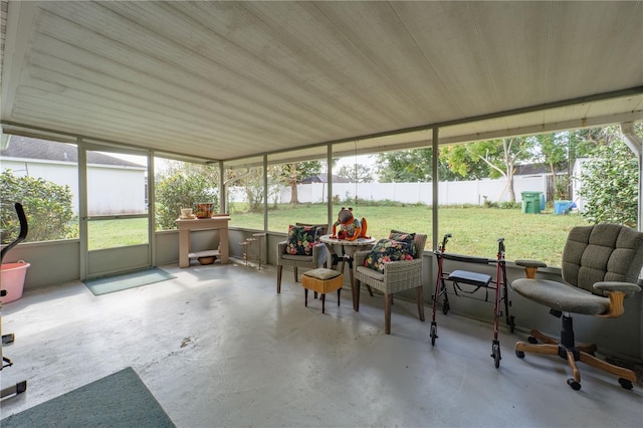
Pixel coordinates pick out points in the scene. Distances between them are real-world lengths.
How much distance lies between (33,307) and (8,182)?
6.11 ft

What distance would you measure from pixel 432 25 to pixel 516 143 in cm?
405

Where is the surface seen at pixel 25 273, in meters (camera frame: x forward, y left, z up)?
(3.46, 3.95, -0.80)

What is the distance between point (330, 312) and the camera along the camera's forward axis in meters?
2.98

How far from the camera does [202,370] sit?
76.2 inches

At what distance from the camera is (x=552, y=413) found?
1527 mm

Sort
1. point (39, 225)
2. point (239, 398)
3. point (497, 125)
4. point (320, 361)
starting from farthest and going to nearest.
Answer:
point (39, 225)
point (497, 125)
point (320, 361)
point (239, 398)

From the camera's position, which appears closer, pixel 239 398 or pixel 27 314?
pixel 239 398

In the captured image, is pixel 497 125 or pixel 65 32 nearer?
pixel 65 32

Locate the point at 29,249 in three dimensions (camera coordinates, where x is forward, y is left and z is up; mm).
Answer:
(3646, 4117, -503)

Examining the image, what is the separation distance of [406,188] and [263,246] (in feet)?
9.96

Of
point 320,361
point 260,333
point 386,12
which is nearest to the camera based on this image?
point 386,12

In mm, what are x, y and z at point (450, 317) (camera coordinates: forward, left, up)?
(2873, -1435, -1156)

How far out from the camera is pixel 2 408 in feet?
5.12

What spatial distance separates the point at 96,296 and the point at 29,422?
2318 mm

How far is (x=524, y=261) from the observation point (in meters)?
2.35

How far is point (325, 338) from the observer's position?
2404 mm

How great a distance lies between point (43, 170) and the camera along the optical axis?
3.78 metres

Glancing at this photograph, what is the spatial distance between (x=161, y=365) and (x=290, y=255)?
1965 mm

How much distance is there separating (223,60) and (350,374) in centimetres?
243

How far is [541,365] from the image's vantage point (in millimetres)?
1995

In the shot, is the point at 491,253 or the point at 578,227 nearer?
the point at 578,227

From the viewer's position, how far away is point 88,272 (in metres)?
4.15
